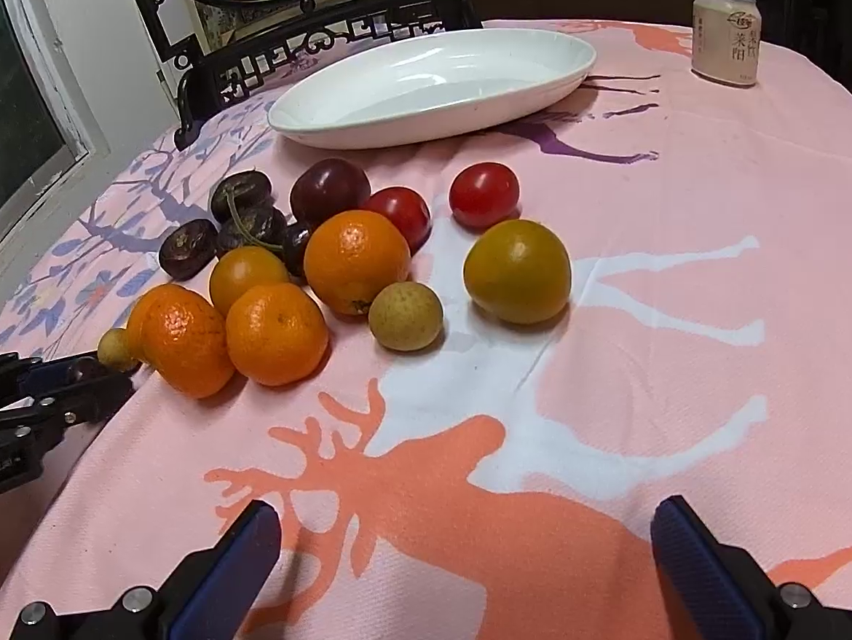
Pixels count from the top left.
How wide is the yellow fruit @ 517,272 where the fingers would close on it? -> 36mm
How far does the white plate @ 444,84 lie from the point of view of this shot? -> 325mm
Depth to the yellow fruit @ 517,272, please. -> 139mm
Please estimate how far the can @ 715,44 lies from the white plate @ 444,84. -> 247mm
